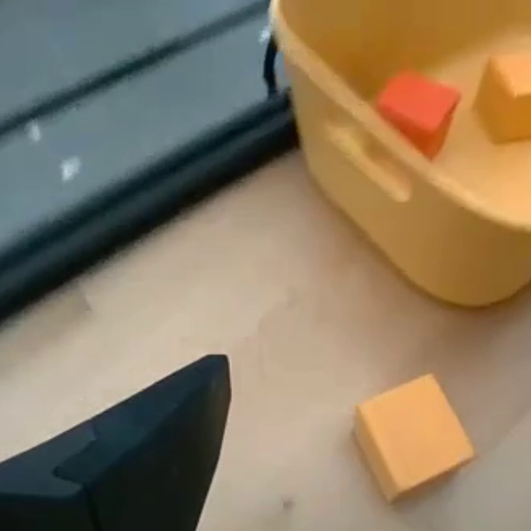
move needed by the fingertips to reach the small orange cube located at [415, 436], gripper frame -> 1.4 cm to the right, then 4.3 cm down, then 4.5 cm forward
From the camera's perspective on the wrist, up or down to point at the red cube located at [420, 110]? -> Up
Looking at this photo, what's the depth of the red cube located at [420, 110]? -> Approx. 23.1 cm
